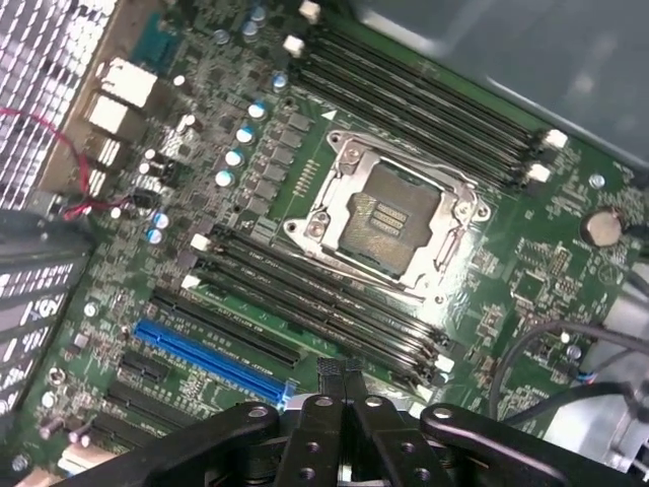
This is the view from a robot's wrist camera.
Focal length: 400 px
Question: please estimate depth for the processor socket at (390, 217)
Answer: 8.9 in.

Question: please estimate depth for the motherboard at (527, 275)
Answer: 9.1 in.

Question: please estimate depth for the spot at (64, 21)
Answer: 6.3 in.

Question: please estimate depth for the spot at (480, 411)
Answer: 9.2 in.

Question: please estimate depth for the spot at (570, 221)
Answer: 9.1 in.

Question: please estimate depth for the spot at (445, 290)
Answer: 9.0 in.

